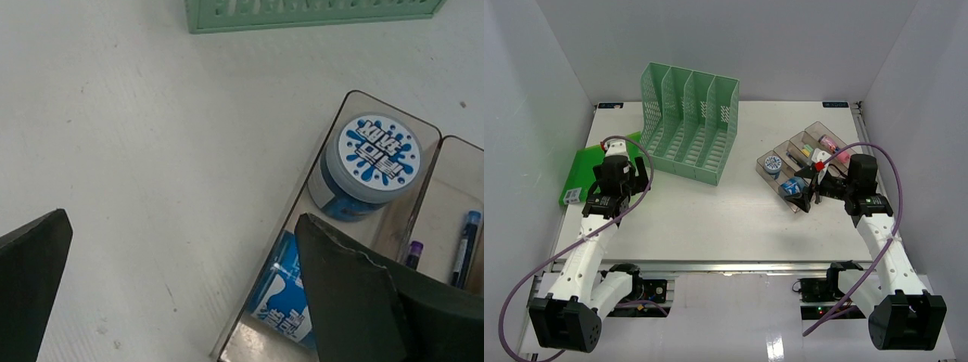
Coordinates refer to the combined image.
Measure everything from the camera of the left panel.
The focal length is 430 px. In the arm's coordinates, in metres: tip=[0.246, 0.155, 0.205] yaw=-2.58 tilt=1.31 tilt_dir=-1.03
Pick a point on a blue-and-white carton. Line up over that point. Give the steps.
Blue-and-white carton: at (281, 300)
Going straight down, the gripper lands at: (170, 300)
Error right in the image ≈ 0.070 m
Error up in the image ≈ -0.007 m
Image right, in the arm's axes = (cos(yaw), sin(yaw)) = (cos(-2.58), sin(-2.58)) = (-0.846, -0.533)
Image up, in the arm's axes = (-sin(yaw), cos(yaw)) = (0.533, -0.846)
Move = error right * image right + error up * image up = 0.070 * (-0.846, -0.533) + (-0.007) * (0.533, -0.846) = (-0.063, -0.031) m
New position = tip + move = (0.246, 0.155) + (-0.063, -0.031) = (0.183, 0.124) m
Distance to move = sqrt((-0.063)^2 + (-0.031)^2) = 0.070 m
Lined up before the move (within 0.02 m)? 0.070 >= 0.02, so no
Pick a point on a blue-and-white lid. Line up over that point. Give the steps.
Blue-and-white lid: at (376, 154)
Going straight down, the gripper lands at: (170, 300)
Error right in the image ≈ 0.138 m
Error up in the image ≈ 0.090 m
Image right, in the arm's axes = (cos(yaw), sin(yaw)) = (cos(-2.58), sin(-2.58)) = (-0.846, -0.533)
Image up, in the arm's axes = (-sin(yaw), cos(yaw)) = (0.533, -0.846)
Move = error right * image right + error up * image up = 0.138 * (-0.846, -0.533) + 0.090 * (0.533, -0.846) = (-0.069, -0.150) m
New position = tip + move = (0.246, 0.155) + (-0.069, -0.150) = (0.177, 0.005) m
Distance to move = sqrt((-0.069)^2 + (-0.150)^2) = 0.165 m
Lined up before the move (within 0.02 m)? 0.165 >= 0.02, so no
